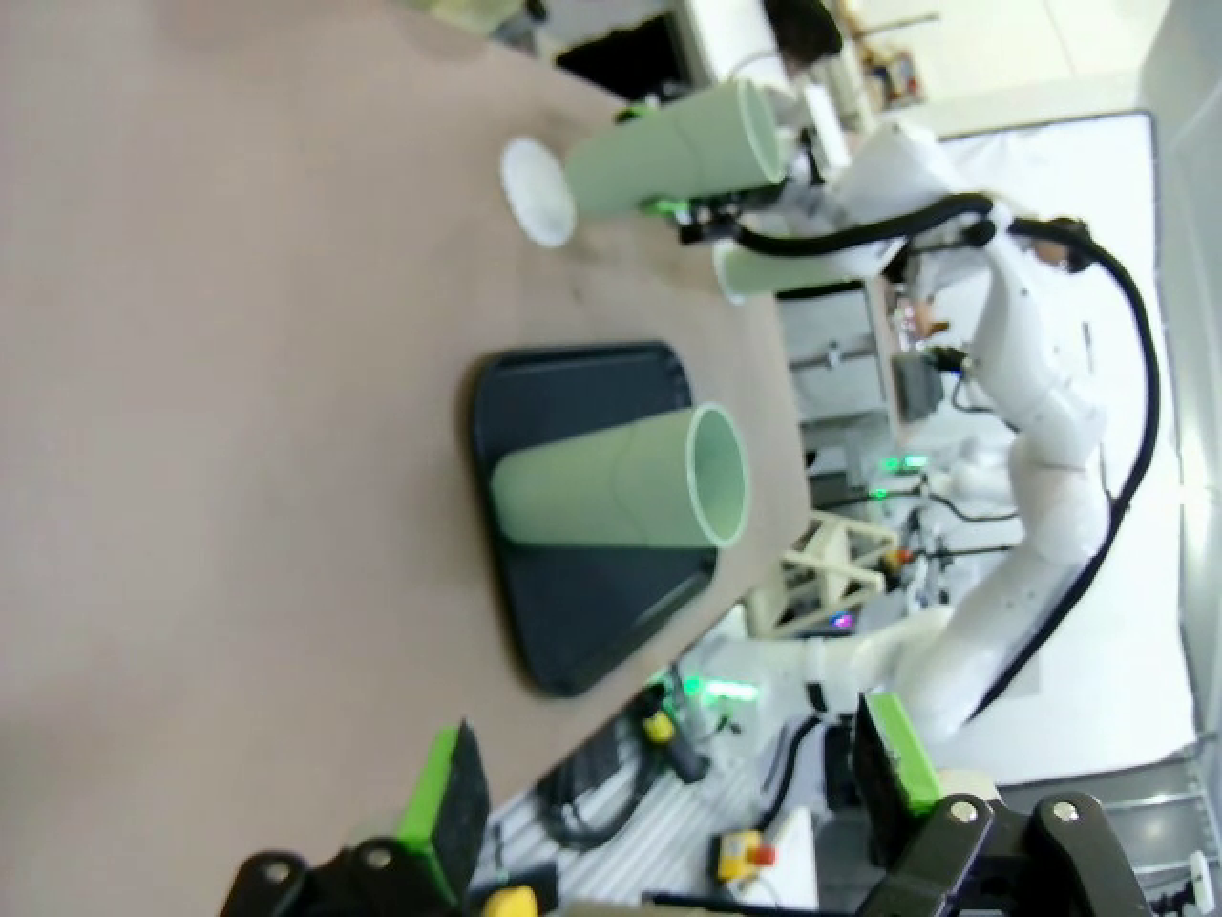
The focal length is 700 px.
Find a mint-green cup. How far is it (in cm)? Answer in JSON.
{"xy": [655, 482], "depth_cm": 39.2}
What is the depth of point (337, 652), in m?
0.357
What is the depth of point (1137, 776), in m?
2.918
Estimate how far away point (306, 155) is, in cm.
36.2
